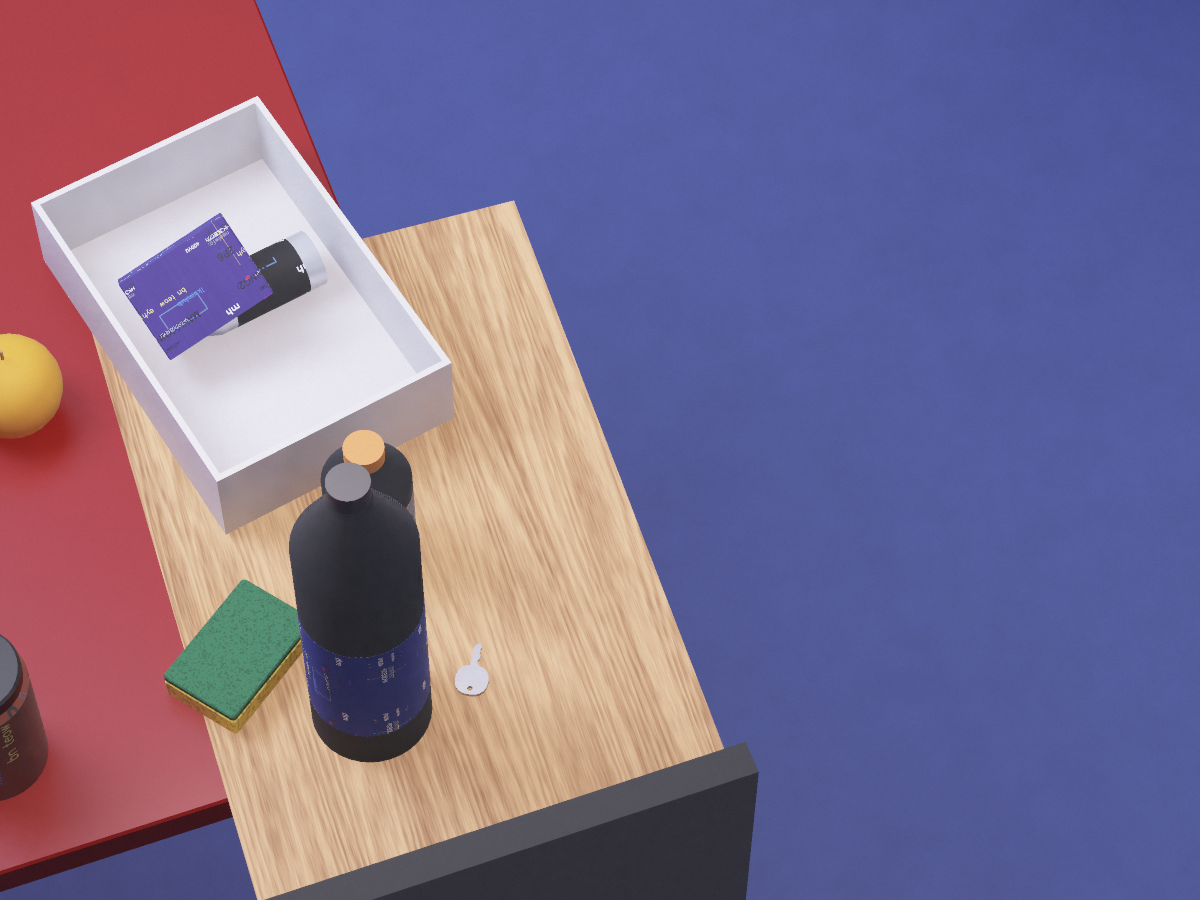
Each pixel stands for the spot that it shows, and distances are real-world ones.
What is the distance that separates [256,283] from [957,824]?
1120 mm

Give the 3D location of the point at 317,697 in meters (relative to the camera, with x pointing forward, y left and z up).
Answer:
(2.371, 0.200, -0.175)

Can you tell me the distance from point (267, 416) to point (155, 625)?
0.646ft

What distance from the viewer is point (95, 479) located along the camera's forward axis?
8.362ft

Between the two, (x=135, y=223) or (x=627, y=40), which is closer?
(x=135, y=223)

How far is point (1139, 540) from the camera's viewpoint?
352.3cm

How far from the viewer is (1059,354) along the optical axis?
3.650 m

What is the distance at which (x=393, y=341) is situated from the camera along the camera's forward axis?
261.5cm

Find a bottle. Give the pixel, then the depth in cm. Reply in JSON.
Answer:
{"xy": [362, 618], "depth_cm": 224.5}

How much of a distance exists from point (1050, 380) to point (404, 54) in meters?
0.843

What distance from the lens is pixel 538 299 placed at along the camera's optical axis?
2.641 metres

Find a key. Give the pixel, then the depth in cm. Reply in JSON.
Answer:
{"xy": [472, 676], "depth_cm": 245.5}

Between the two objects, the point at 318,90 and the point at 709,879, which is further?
the point at 318,90

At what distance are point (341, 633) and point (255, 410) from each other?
36.3cm

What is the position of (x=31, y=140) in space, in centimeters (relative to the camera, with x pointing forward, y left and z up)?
(272.3, 46.1, 25.1)

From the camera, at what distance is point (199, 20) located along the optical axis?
2.792 m

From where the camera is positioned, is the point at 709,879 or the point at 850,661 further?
the point at 850,661

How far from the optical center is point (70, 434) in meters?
2.571

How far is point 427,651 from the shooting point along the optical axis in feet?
7.762
